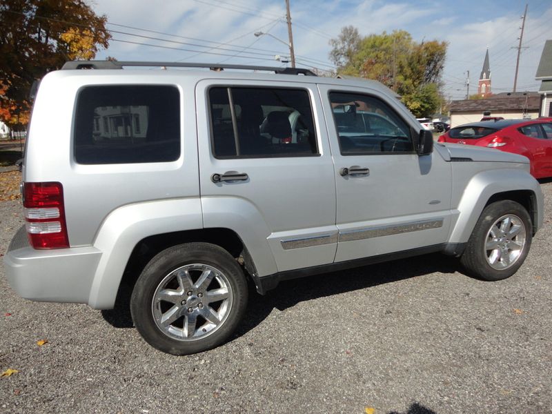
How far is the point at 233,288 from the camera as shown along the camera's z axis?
299 centimetres

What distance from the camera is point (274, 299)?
3.85 m

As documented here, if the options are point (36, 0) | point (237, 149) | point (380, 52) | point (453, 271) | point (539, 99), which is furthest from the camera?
point (380, 52)

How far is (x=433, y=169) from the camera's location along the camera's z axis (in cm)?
359

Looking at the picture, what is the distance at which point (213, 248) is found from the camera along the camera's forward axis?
9.49 ft

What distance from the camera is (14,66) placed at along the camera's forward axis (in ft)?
56.7

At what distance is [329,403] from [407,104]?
5101cm

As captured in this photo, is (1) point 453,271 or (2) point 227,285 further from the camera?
(1) point 453,271

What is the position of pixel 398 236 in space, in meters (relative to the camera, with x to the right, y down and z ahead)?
(1.06, 0.25, 3.54)

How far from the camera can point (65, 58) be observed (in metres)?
18.4

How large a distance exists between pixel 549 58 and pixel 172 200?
147 ft

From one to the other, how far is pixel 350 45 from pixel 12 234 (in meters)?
62.4

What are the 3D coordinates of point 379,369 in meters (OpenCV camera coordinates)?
(0.70, 1.10, 2.76)

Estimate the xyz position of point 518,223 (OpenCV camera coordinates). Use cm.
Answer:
(247, 17, 415)

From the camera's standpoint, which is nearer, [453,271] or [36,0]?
[453,271]

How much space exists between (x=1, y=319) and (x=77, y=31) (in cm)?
1884

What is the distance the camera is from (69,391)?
2.59 meters

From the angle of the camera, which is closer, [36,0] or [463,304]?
[463,304]

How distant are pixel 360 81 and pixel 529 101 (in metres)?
52.0

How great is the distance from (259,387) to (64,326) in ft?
6.08

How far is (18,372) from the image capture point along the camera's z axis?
279cm

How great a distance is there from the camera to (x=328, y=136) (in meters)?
3.20

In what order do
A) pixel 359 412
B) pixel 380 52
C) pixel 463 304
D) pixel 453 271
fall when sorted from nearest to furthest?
pixel 359 412 → pixel 463 304 → pixel 453 271 → pixel 380 52
